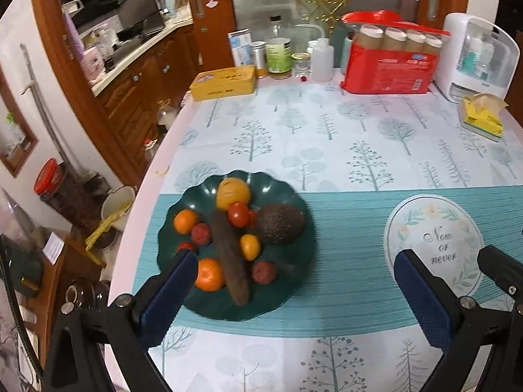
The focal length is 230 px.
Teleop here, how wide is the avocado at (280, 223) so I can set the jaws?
0.067m
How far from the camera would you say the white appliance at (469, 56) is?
0.511m
